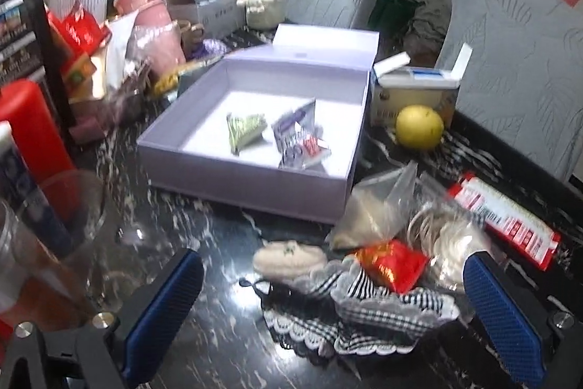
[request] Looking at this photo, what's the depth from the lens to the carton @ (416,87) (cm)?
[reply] 39.1 centimeters
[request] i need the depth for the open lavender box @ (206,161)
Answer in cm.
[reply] 28.0 centimeters
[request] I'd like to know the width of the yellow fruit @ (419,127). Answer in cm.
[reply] 5.8 centimeters
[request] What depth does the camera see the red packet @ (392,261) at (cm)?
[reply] 22.3 centimeters
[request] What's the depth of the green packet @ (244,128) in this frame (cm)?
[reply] 37.5 centimeters
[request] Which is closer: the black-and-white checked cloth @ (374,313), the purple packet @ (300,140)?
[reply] The black-and-white checked cloth
